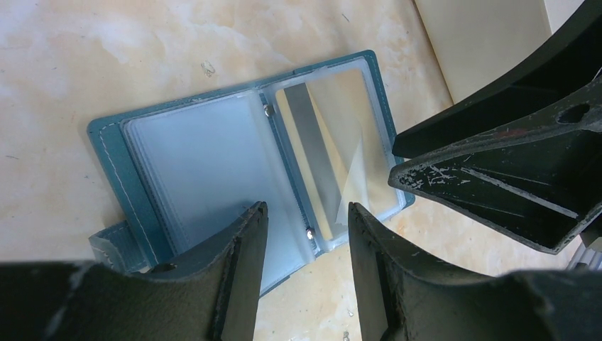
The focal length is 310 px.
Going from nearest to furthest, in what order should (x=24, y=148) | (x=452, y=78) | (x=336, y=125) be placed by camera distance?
(x=24, y=148) → (x=336, y=125) → (x=452, y=78)

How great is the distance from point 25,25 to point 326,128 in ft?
0.425

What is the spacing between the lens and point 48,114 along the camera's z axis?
112 mm

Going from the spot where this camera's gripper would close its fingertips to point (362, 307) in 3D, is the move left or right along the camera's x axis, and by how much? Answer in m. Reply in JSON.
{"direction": "right", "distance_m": 0.020}

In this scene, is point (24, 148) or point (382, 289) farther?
point (24, 148)

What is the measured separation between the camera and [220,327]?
0.233 ft

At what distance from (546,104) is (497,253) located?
228 mm

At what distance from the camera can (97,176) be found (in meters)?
0.120

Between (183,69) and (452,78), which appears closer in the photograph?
(183,69)

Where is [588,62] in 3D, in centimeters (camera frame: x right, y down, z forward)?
(12.3, -4.7, 13.2)

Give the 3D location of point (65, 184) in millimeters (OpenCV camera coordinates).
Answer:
(-90, 5, 114)

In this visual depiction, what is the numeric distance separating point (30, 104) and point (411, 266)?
13.8 centimetres

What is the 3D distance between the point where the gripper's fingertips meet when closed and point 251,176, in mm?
32

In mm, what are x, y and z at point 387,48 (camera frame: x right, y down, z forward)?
(60, -90, 226)

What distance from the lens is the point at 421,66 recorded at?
25.0 cm

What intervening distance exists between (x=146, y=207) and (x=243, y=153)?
49 millimetres

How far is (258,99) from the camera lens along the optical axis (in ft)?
0.505

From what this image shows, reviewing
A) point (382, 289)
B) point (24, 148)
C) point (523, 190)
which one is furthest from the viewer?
point (523, 190)

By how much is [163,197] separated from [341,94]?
0.105 metres

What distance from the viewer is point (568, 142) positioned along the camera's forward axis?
11.9 cm

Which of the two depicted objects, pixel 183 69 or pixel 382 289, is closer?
pixel 382 289

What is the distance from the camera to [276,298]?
0.541 ft

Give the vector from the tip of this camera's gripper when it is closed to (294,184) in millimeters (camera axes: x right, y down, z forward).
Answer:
(-6, -12, 16)

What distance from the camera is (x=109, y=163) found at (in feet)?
0.396

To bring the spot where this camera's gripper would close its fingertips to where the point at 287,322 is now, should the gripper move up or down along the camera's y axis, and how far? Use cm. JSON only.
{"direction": "down", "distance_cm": 6.4}

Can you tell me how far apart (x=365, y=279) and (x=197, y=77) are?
115 mm

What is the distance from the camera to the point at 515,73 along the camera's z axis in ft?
0.488
